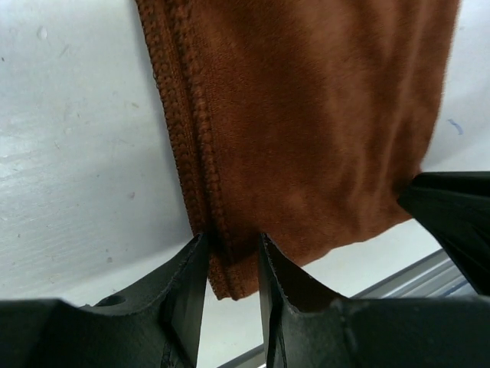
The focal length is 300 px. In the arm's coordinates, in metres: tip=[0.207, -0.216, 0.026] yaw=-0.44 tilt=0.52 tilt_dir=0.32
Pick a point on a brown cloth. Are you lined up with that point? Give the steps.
Brown cloth: pixel (302, 103)
Spot straight below the gripper: (231, 233)
Gap right in the picture ~ 0.036 m
Gap up in the picture ~ 0.061 m
Picture right, in the arm's axes = (cos(yaw), sin(yaw)) = (cos(-0.44), sin(-0.44)) = (0.905, -0.426)
Picture up, in the arm's axes = (-sin(yaw), cos(yaw)) = (0.426, 0.905)
Move = gap right * picture right + gap up * picture up = 0.036 * (0.905, -0.426) + 0.061 * (0.426, 0.905) = (0.059, 0.040) m
Goal = tip + move = (0.207, -0.216) + (0.059, 0.040) = (0.266, -0.176) m
Length of the move = sqrt(0.059**2 + 0.040**2) = 0.071 m
Lined up (within 0.02 m)? 0.071 >= 0.02, so no
